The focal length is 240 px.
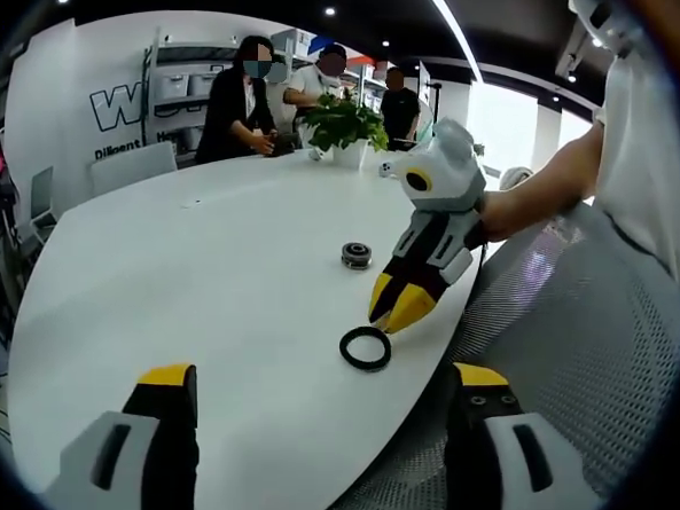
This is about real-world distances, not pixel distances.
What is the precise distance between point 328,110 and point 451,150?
32.91 inches

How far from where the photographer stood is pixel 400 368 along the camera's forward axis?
193 mm

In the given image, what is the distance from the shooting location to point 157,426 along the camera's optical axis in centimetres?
4.4

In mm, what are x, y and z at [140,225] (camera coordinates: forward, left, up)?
(391, 432, 68)

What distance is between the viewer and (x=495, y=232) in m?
0.214

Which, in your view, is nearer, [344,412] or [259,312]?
[344,412]

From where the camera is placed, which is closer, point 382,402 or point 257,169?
point 382,402

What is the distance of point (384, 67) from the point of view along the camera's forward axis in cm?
365.7

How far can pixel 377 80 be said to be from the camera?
3473mm

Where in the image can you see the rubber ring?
(366,366)

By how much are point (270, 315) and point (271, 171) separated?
28.21 inches

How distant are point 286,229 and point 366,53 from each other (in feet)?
16.111

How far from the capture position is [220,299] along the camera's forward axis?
0.244 meters

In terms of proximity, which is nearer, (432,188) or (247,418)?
(247,418)

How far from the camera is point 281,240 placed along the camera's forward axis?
0.372 meters

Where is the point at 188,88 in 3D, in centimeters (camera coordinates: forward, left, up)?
(144.3, 131.3, 148.8)

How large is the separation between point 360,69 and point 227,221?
3822 mm

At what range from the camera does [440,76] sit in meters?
4.135
